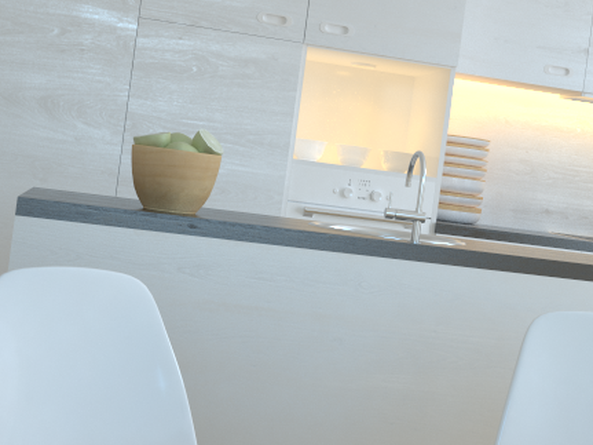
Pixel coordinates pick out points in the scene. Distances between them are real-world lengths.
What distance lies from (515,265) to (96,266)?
945mm

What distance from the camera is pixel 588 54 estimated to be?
4.89m

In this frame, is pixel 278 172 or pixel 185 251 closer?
pixel 185 251

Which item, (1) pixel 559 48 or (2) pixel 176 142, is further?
(1) pixel 559 48

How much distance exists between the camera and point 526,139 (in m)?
5.28

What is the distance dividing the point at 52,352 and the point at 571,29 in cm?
356

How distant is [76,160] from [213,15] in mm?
716

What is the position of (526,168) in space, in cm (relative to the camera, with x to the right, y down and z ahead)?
(101, -24, 529)

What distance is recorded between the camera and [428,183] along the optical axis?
4.64 meters

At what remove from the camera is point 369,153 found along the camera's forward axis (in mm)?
5166

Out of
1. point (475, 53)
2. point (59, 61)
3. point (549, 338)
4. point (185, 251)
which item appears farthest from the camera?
point (475, 53)

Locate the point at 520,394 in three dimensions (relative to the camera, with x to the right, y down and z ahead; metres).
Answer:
(0.38, 0.29, 2.05)

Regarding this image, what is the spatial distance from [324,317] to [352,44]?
2002 mm

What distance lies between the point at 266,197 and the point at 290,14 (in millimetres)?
682

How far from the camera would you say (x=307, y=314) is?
2740 millimetres

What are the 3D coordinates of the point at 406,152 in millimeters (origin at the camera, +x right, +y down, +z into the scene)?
(469, -299, 5161)

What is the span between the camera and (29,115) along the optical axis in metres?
4.38

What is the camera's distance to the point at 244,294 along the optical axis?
2716 millimetres

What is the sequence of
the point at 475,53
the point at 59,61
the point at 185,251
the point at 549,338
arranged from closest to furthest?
the point at 549,338 → the point at 185,251 → the point at 59,61 → the point at 475,53

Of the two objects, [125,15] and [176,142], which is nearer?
[176,142]

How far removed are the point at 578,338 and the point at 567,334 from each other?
0.02 m

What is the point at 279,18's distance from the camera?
4.50 metres

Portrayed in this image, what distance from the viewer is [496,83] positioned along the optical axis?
5.05 meters
